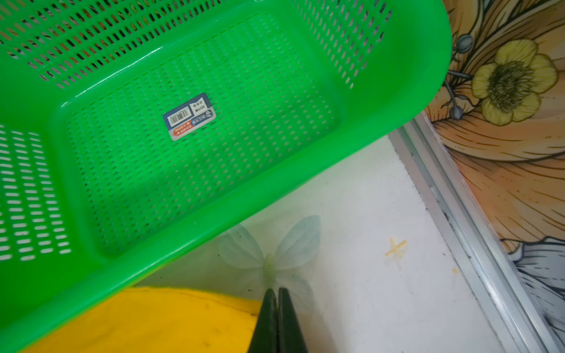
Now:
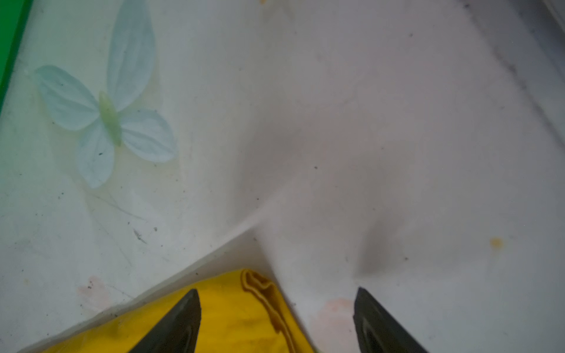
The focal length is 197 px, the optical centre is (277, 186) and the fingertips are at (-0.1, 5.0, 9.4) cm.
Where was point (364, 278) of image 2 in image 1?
out of view
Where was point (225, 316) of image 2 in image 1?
out of view
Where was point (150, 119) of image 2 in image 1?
[299, 283]
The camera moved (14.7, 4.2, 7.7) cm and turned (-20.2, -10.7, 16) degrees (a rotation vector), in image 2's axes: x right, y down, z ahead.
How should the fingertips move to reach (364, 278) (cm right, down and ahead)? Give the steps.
Same point in image 1: out of view, so can't triangulate
Depth by eye: about 10.4 cm
Right of the camera: about 4.6 cm
Down from the camera: about 4.5 cm
Offset = (right, down, depth) - fingertips = (4.6, 4.5, 10.4) - (-0.1, 5.0, 9.4) = (4.7, -0.5, 1.0) cm
Between the fingers? maybe
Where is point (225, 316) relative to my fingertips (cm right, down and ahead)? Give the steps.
Same point in image 1: out of view, so can't triangulate
Depth by eye: about 11.9 cm
Right of the camera: about -3.1 cm
Down from the camera: about 7.3 cm
Offset = (right, down, depth) - fingertips = (-3.1, 7.3, 11.9) - (-0.1, 5.0, 9.4) = (-3.0, 2.3, 2.5) cm
Between the fingers? no
